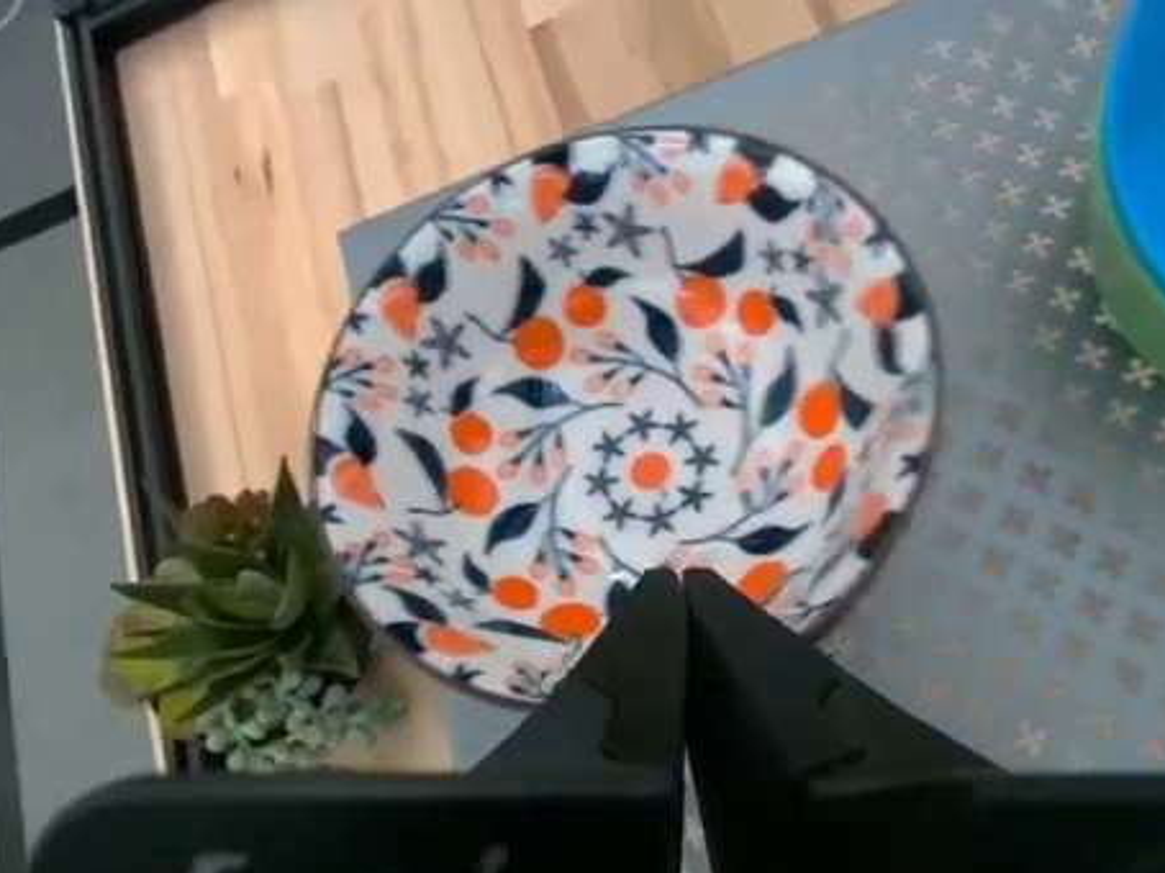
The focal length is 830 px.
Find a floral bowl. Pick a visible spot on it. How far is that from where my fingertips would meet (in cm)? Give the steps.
Where the fingertips would meet: at (687, 616), depth: about 11.0 cm
Floral bowl: at (629, 396), depth: about 20.2 cm
Ahead = object depth - fingertip depth = 20.2 - 11.0 = 9.2 cm
Right of the fingertips: about -0.5 cm
Down from the fingertips: about -3.7 cm
Total distance = sqrt(ahead^2 + right^2 + down^2) = sqrt(9.2^2 + (-0.5)^2 + (-3.7)^2) = 9.9 cm
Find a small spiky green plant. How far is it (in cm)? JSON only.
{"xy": [239, 614], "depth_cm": 30.5}
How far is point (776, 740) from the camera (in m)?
0.066
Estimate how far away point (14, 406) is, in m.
1.568
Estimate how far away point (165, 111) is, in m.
0.493
